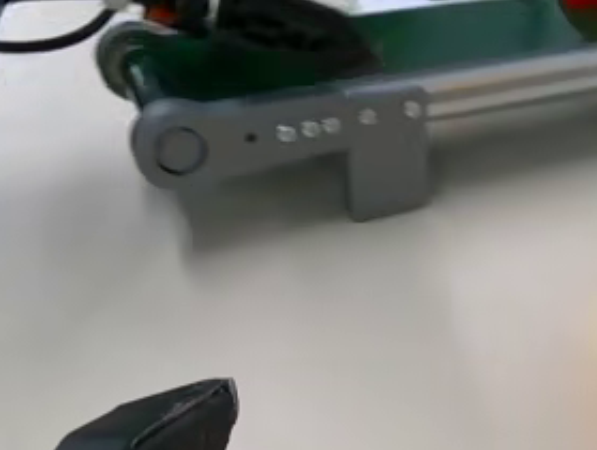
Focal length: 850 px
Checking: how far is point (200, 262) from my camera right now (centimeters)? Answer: ~41.0 centimeters
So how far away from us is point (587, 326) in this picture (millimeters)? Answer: ~352 millimeters
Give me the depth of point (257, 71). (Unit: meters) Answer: ~0.408 meters
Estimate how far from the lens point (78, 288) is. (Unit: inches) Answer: ~15.7 inches
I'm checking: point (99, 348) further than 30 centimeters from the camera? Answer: yes
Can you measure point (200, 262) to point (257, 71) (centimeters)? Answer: ~9.2 centimeters
